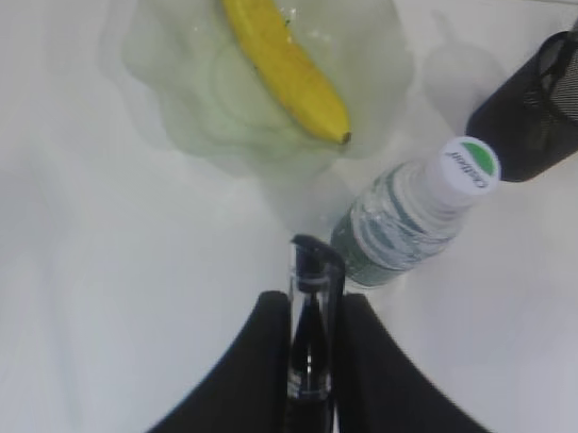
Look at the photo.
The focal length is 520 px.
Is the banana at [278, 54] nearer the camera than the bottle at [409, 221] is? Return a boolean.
False
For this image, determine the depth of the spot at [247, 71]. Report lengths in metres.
0.434 metres.
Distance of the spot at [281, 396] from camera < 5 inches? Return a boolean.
True
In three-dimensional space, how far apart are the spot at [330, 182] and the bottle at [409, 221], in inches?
5.9 inches.
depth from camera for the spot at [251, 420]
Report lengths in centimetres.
7.3 centimetres.
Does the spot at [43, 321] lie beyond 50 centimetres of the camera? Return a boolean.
False
